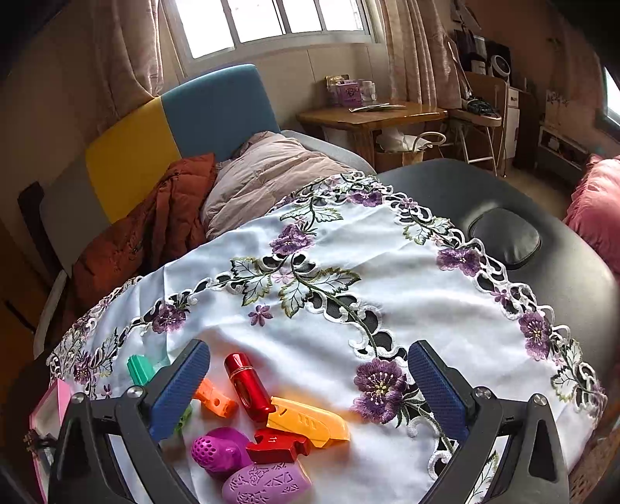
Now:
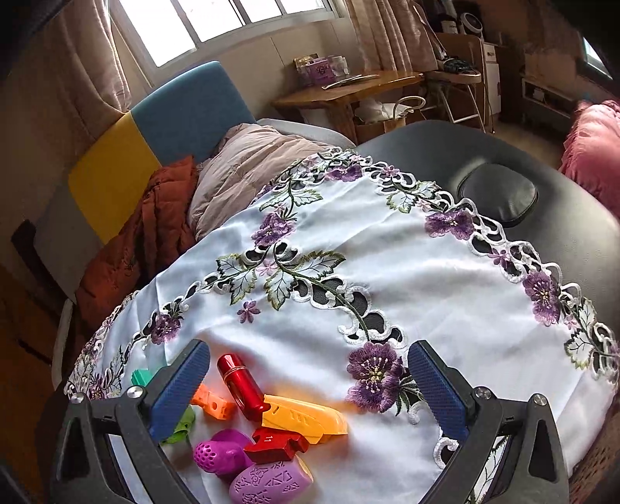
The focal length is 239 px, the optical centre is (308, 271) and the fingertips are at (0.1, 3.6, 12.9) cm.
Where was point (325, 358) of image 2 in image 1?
[334, 368]
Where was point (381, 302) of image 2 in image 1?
[391, 323]
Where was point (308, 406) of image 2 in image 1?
[316, 411]
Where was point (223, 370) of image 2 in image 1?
[230, 368]
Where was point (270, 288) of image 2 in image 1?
[284, 295]
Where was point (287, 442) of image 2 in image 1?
[293, 443]
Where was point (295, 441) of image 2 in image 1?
[301, 443]
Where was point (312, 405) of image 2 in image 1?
[319, 410]
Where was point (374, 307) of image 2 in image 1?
[384, 326]
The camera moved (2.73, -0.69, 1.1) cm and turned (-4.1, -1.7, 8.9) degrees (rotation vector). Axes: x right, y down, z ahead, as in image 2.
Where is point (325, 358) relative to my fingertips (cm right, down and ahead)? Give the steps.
Match in image 1: (334, 368)
Lens distortion: small
Corrected for the turn = (334, 368) rotated by (4.1, 1.7, -8.9) degrees = (354, 343)
Parallax in x = 354 - 325 = 29 px
Pixels from centre = 354 - 308 = 46 px
Depth = (focal length × move right - pixels from centre × move ahead) / parallax = (239 × 2.73 - 46 × 1.1) / 29 = (652.47 - 50.6) / 29 = 601.87 / 29 = 20.8 cm
Right of the camera ≈ 1.5 cm
Down from the camera ≈ 7.9 cm
Offset = (right, down, depth) - fingertips = (1.5, 7.9, 20.8) - (0.1, 3.6, 12.9) = (1.4, 4.3, 7.9) cm
Would the fingertips close on that exact spot? no
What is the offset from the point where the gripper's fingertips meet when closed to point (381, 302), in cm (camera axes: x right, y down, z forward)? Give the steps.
Match in image 1: (391, 323)
Lens distortion: too large to triangulate
Estimated depth ≈ 21.2 cm
Right of the camera ≈ 6.7 cm
Down from the camera ≈ 2.9 cm
Offset = (right, down, depth) - fingertips = (6.7, 2.9, 21.2) - (0.1, 3.6, 12.9) = (6.6, -0.7, 8.3) cm
Would the fingertips close on that exact spot? no
